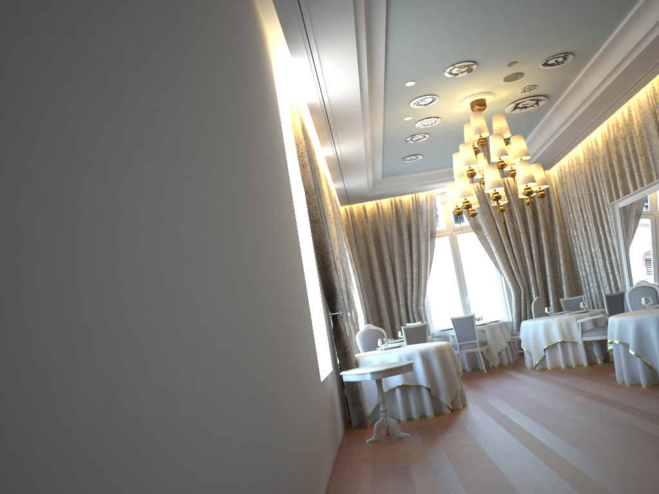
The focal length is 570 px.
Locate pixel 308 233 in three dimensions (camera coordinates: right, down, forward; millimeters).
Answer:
(-261, -172, 7110)

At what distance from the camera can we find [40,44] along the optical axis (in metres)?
1.28

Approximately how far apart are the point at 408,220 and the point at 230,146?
10.8 meters

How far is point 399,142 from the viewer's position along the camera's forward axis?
1021 centimetres

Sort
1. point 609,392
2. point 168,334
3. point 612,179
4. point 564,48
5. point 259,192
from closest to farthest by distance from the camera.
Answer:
point 168,334, point 259,192, point 609,392, point 564,48, point 612,179

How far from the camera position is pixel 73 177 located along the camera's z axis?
1.33 metres

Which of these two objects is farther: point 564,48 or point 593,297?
point 593,297

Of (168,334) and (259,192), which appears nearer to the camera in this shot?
(168,334)

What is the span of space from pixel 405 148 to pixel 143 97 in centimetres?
905

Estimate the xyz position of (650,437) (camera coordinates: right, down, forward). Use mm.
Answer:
(2579, 1529, 4587)

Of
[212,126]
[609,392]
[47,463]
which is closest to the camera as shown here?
[47,463]

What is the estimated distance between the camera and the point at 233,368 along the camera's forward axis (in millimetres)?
2432

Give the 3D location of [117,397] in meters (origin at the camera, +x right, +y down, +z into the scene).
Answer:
(-0.51, 0.36, 1.36)

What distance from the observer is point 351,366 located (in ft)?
23.6

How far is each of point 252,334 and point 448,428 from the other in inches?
157

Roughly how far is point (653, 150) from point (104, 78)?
367 inches

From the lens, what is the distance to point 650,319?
670 cm

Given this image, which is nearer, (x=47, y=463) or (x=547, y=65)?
(x=47, y=463)

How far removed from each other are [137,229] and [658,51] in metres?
7.77

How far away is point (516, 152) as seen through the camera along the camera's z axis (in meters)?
8.26

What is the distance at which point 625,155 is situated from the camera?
970cm

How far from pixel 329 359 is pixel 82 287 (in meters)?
5.77

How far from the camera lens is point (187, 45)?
8.50 ft
